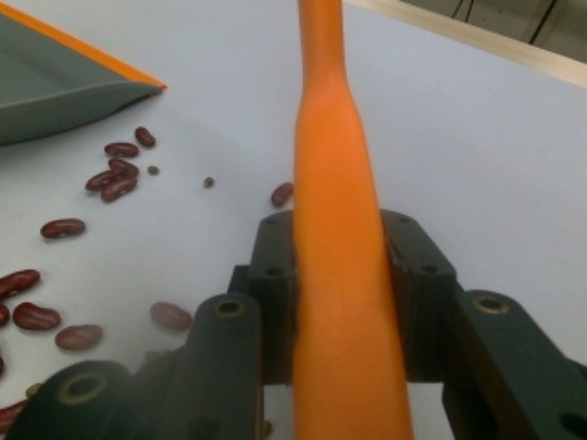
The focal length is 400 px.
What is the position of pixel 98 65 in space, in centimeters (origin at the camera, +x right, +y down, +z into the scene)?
(-11.8, -9.4, 24.1)

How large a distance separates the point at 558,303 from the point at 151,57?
10.65 inches

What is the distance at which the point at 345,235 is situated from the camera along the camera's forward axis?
0.085m

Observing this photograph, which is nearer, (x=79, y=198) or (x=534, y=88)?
(x=79, y=198)

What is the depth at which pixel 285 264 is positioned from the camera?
3.11 inches

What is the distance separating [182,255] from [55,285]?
4.8 cm

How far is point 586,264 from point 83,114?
0.257 m

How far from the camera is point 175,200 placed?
7.31 inches

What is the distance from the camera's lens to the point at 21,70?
236mm

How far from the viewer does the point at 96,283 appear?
15.5cm

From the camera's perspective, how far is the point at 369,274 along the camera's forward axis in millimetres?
81

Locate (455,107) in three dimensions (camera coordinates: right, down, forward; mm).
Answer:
(107, -74, 259)

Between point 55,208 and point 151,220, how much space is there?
43mm

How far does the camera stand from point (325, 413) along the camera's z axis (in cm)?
6.9

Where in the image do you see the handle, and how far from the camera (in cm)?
(336,138), 9.6 cm

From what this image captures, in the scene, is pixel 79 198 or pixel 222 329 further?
pixel 79 198

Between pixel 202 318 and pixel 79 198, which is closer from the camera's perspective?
pixel 202 318

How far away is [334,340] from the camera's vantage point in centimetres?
7.5
